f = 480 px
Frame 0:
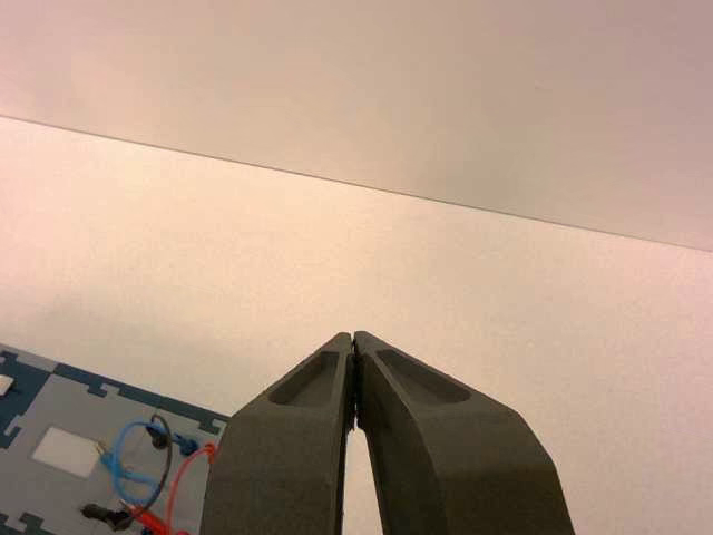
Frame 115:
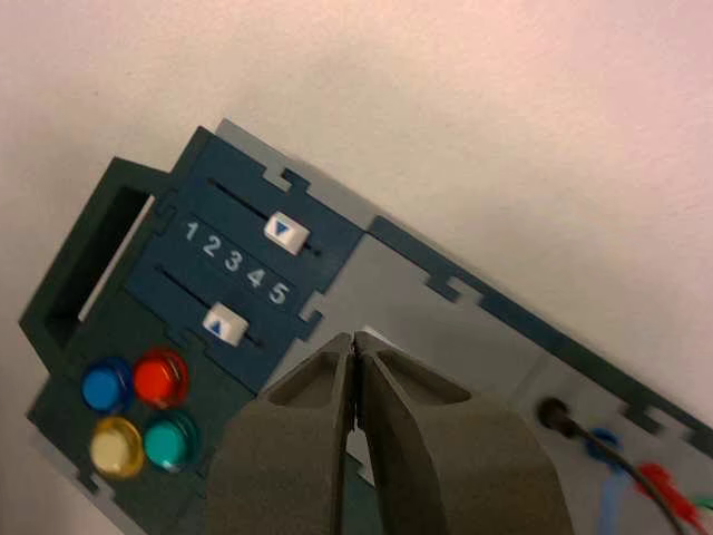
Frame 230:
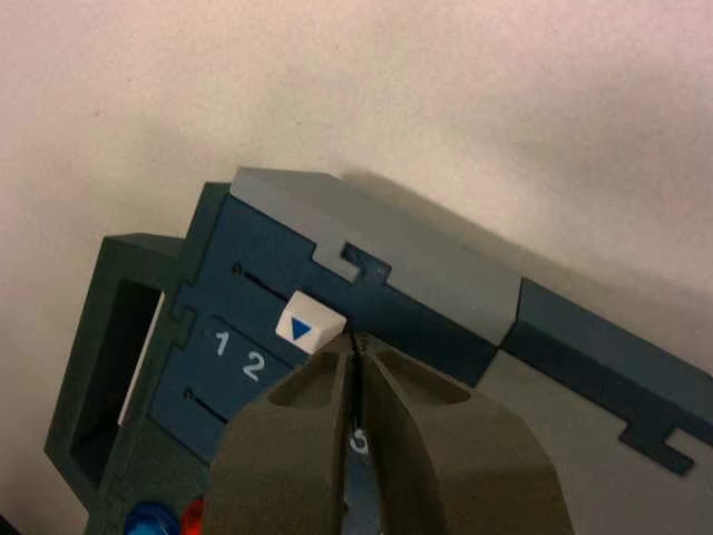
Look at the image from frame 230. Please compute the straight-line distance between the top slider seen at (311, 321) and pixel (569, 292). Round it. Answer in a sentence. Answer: distance from the top slider seen at (311, 321) to pixel (569, 292) is roughly 13 cm
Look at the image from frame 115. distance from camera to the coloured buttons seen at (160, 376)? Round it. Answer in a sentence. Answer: The coloured buttons seen at (160, 376) appear at a camera distance of 24 cm.
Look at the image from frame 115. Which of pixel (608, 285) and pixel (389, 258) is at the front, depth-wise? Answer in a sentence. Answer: Measured from the camera, the closer of pixel (608, 285) and pixel (389, 258) is pixel (389, 258).
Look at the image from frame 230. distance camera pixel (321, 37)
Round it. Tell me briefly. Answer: Pixel (321, 37) sits 23 cm from the camera.
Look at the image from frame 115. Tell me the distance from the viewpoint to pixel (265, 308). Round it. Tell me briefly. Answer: Measured from the camera, pixel (265, 308) is 24 cm away.
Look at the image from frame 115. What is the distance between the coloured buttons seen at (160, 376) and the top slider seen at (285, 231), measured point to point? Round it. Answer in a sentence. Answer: Measured in 3D, the distance from the coloured buttons seen at (160, 376) to the top slider seen at (285, 231) is 10 cm.
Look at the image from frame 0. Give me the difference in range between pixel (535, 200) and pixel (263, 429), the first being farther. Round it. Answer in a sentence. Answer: Pixel (535, 200) is farther from the camera than pixel (263, 429) by 51 cm.
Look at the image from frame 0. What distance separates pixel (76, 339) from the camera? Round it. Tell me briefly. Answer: Pixel (76, 339) is at a depth of 49 cm.
